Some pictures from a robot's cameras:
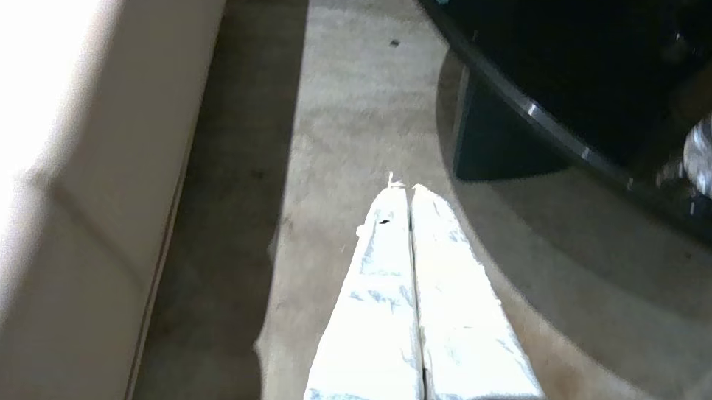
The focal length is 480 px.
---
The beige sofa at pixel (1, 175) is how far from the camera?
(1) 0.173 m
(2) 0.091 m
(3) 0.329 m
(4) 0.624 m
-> 3
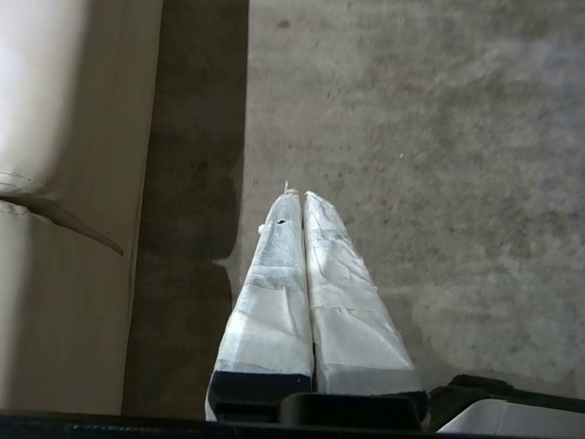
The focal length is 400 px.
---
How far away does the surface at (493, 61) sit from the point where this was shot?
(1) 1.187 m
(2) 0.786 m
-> 2
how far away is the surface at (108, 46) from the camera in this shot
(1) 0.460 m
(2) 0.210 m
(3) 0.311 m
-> 3
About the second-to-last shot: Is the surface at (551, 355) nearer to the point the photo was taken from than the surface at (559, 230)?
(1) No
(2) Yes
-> 2
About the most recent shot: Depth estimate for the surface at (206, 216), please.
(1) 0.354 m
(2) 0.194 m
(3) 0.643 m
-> 3
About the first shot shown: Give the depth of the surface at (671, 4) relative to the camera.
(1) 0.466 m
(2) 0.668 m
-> 1
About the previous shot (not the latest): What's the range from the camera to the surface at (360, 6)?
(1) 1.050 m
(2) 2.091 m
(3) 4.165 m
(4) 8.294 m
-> 1
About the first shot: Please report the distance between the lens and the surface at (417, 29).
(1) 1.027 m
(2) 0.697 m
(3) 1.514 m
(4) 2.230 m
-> 1
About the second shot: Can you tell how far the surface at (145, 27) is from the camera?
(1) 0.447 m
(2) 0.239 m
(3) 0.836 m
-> 1
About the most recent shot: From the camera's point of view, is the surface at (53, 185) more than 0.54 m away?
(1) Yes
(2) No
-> 2
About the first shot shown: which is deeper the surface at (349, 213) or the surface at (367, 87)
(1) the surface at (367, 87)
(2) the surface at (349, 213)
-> 1
